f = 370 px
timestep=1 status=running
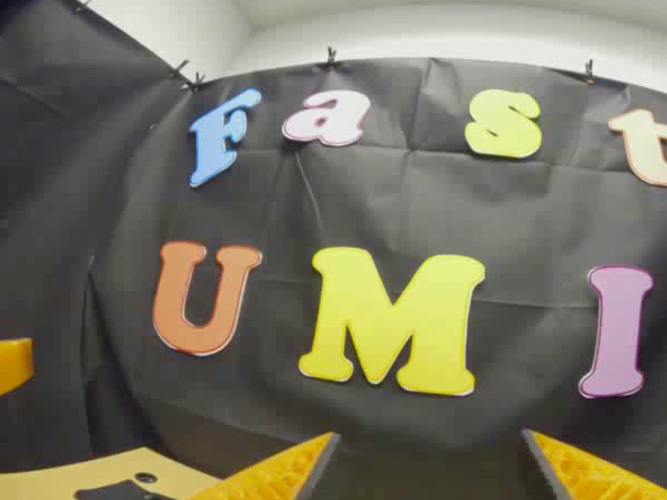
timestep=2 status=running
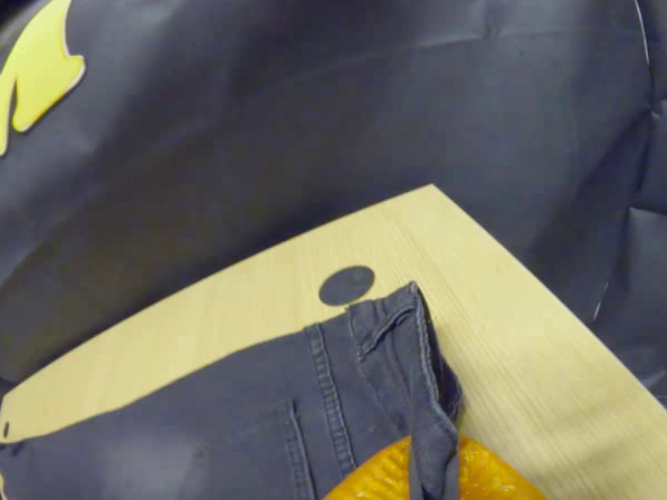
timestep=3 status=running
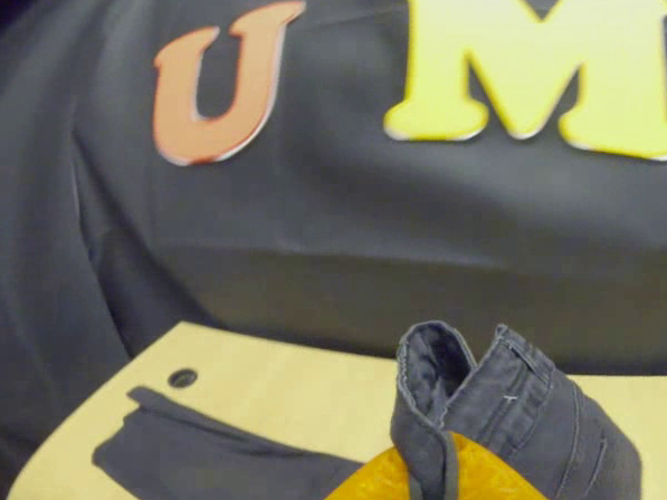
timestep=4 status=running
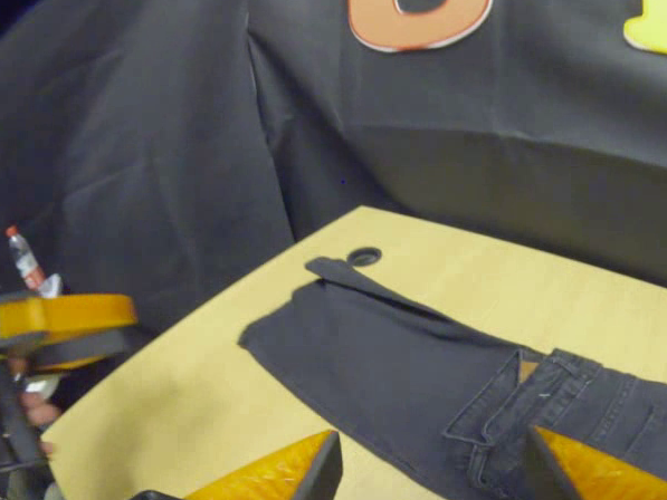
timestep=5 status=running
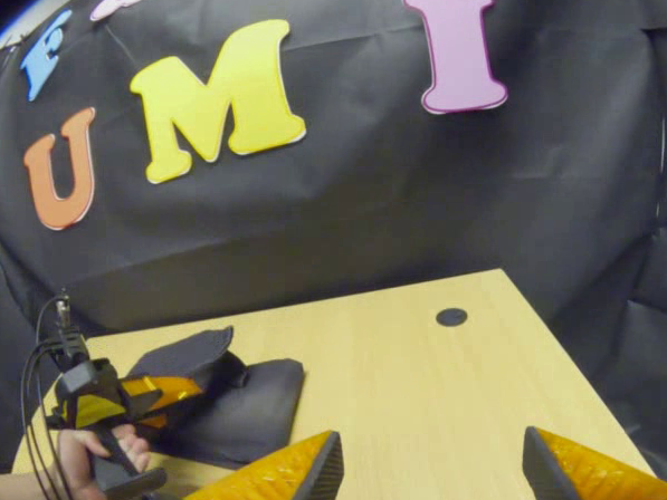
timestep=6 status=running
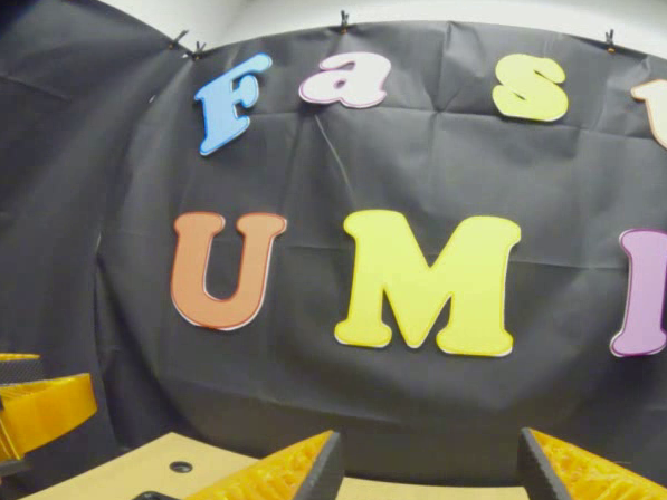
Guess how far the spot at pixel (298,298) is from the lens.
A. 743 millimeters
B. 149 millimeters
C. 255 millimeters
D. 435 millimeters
A
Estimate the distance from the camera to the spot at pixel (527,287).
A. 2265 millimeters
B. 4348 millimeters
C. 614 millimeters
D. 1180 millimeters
C
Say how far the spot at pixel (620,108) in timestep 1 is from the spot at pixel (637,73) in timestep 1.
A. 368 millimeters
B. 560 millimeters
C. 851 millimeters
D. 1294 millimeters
B
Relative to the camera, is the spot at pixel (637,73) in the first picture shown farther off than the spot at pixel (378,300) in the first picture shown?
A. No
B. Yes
B
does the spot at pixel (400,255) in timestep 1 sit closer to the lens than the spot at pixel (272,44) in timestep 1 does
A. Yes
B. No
A
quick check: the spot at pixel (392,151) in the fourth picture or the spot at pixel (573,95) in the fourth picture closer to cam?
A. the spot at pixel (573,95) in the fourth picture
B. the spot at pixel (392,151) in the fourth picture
A
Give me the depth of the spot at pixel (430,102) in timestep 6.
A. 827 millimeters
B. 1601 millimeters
A
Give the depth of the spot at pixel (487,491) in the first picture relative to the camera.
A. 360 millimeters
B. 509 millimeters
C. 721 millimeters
B
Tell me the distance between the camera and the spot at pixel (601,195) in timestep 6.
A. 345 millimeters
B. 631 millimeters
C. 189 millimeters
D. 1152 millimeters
B
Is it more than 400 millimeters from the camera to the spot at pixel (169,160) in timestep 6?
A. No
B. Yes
B
